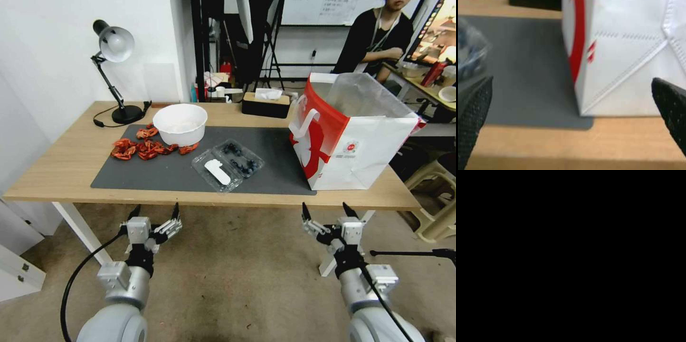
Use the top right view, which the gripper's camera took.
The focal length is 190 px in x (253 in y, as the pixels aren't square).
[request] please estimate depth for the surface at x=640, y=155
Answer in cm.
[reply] 22.4 cm
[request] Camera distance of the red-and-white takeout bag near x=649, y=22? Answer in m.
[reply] 0.216 m
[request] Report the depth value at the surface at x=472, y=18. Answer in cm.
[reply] 53.8 cm
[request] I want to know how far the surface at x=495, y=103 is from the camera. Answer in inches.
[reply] 10.9 in
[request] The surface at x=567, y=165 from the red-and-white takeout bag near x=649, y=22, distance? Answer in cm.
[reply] 15.0 cm
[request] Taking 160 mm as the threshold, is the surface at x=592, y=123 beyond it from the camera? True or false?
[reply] True
